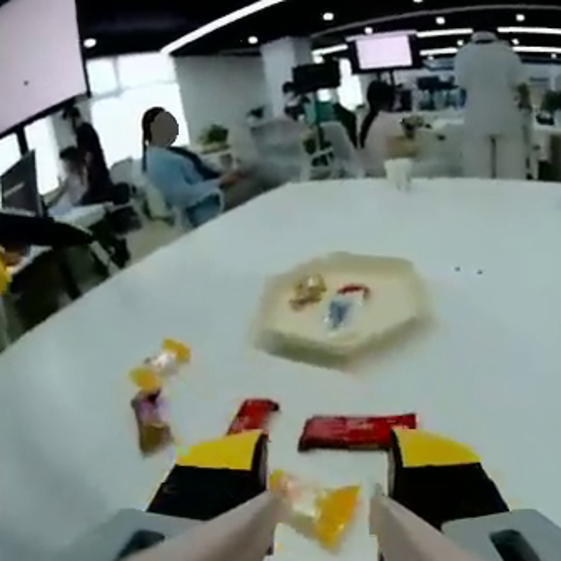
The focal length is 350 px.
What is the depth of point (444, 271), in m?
0.492
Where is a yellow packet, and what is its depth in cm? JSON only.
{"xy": [319, 513], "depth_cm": 19.1}
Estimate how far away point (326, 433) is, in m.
0.259
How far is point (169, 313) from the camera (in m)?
0.501
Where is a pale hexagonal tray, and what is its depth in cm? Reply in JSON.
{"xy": [294, 334], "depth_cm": 36.4}
